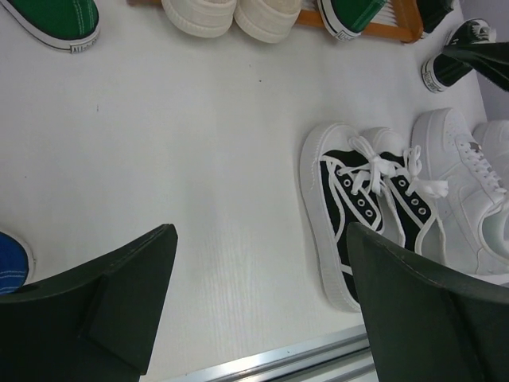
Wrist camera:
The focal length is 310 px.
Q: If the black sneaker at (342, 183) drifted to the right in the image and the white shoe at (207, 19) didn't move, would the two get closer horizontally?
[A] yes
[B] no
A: [B] no
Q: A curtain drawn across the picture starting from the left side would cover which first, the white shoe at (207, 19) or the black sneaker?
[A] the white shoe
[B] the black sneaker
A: [A] the white shoe
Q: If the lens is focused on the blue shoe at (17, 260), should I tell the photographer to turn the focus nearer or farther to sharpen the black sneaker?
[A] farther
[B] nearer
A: [A] farther
